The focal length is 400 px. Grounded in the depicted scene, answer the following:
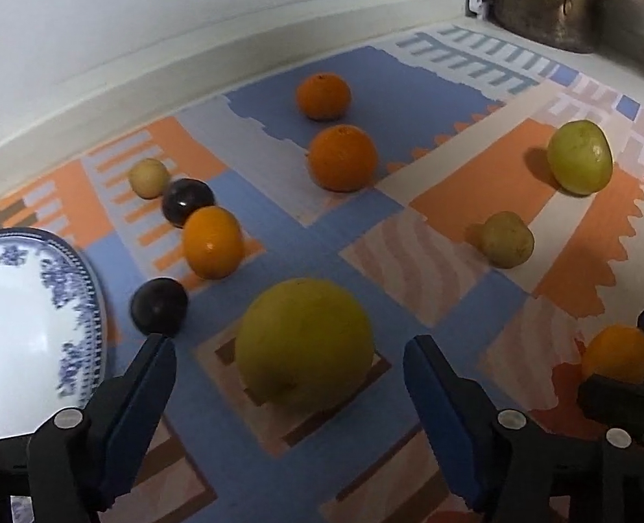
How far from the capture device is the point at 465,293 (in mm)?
183

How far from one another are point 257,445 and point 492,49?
491 mm

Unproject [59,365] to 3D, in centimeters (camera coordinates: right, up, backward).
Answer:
(-11.9, -5.0, -15.0)

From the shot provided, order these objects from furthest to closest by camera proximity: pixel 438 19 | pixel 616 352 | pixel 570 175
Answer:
pixel 438 19
pixel 570 175
pixel 616 352

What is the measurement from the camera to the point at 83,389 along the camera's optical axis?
14.0cm

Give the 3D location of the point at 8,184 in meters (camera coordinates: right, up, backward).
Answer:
(-0.263, 0.062, -0.255)

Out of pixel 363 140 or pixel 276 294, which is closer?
pixel 276 294

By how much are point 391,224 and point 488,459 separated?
15.9 cm

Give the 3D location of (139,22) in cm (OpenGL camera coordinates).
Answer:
(-15.4, 20.5, -27.1)

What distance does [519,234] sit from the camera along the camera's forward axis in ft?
0.583

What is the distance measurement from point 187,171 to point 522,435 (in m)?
0.250

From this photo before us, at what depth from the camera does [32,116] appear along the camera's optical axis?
252 mm

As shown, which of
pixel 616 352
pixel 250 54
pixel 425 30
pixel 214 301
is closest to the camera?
pixel 616 352

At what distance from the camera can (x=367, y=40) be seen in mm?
424

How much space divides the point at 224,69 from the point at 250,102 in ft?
0.205

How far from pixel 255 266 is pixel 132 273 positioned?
68 mm

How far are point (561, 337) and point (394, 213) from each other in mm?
114

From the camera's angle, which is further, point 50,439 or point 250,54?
point 250,54

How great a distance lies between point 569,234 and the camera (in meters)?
0.207

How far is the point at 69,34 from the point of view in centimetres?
23.5

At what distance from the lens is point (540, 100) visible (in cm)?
32.5

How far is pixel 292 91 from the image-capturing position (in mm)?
330

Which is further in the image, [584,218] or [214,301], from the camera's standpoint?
[584,218]
